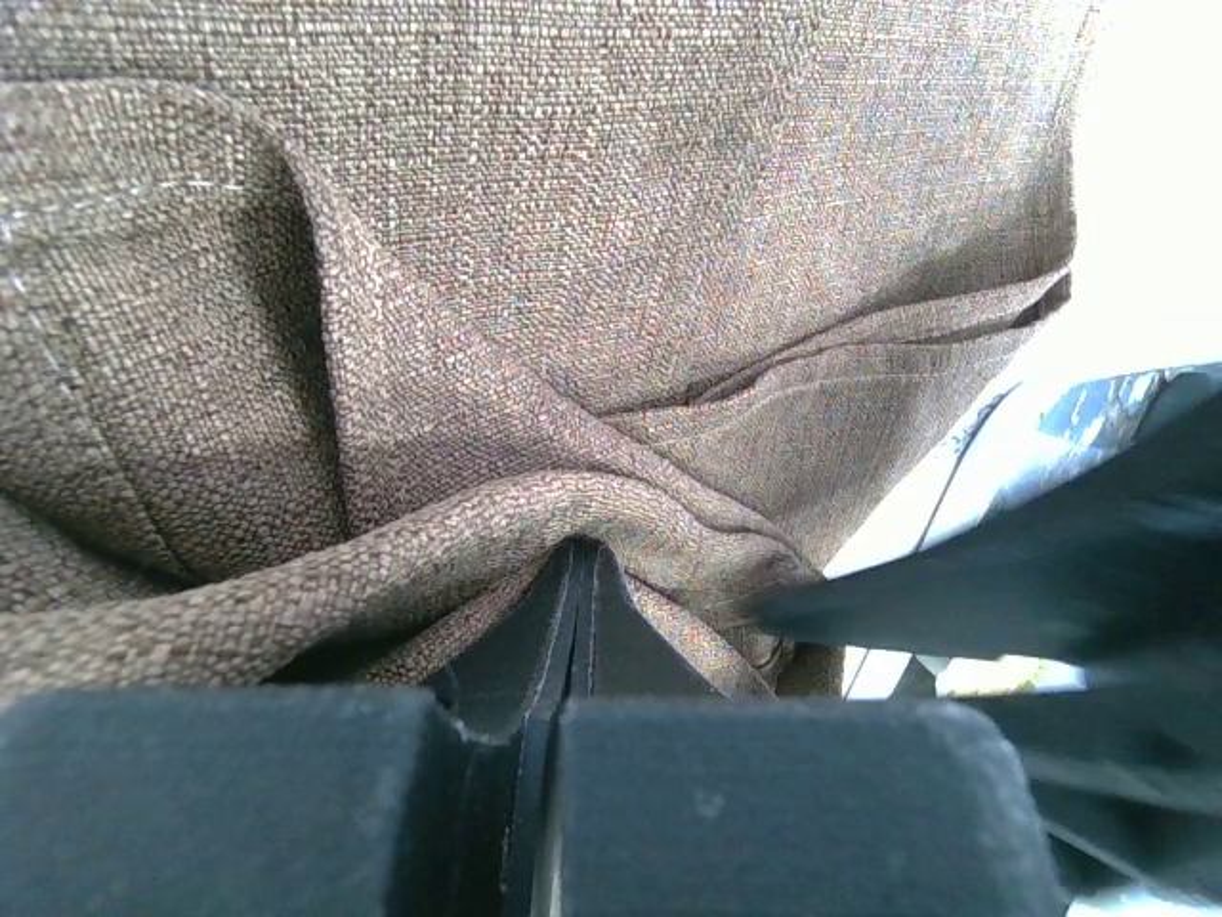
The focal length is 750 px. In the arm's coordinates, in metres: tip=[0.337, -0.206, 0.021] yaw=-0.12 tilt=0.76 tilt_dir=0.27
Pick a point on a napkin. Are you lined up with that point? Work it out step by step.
Napkin: at (669, 230)
Where the gripper would land if lowered vertically: (566, 547)
Offset right in the picture ≈ 0.024 m
Offset up in the picture ≈ 0.059 m
Picture right, in the arm's axes = (cos(yaw), sin(yaw)) = (cos(-0.12), sin(-0.12)) = (0.993, -0.120)
Picture up, in the arm's axes = (-sin(yaw), cos(yaw)) = (0.120, 0.993)
Move = offset right × picture right + offset up × picture up = 0.024 × (0.993, -0.120) + 0.059 × (0.120, 0.993) = (0.031, 0.056) m
Target = tip + move = (0.337, -0.206) + (0.031, 0.056) = (0.368, -0.150) m
Length of the move = √(0.031² + 0.056²) = 0.064 m
Lined up (within 0.02 m)? 0.064 ≥ 0.02, so no
